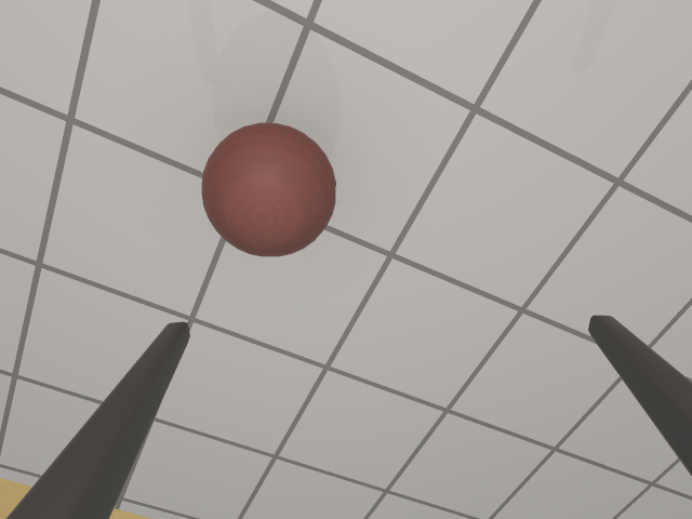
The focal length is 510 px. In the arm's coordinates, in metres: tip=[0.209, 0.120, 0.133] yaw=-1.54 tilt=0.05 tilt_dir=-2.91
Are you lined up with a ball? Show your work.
Ball: pixel (268, 189)
Spot straight below the gripper: (374, 234)
Error right in the picture ≈ -0.031 m
Error up in the picture ≈ 0.032 m
Picture right, in the arm's axes = (cos(yaw), sin(yaw)) = (cos(-1.54), sin(-1.54)) = (0.031, -1.000)
Picture up, in the arm's axes = (-sin(yaw), cos(yaw)) = (1.000, 0.031)
Move = error right * picture right + error up * picture up = -0.031 * (0.031, -1.000) + 0.032 * (1.000, 0.031) = (0.031, 0.032) m
New position = tip + move = (0.209, 0.120) + (0.031, 0.032) = (0.240, 0.152) m
Distance to move = sqrt(0.031^2 + 0.032^2) = 0.045 m
Lined up (within 0.02 m)? 0.045 >= 0.02, so no
